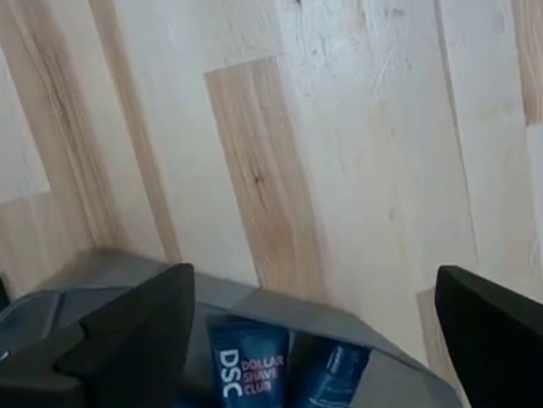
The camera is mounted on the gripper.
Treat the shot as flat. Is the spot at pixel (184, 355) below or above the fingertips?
Below.

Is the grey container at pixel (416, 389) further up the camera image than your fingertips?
No.

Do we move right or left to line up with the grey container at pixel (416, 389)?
Right.

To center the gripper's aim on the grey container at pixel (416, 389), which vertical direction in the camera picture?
Down.

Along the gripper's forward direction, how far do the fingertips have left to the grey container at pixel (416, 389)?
About 8.2 centimeters.

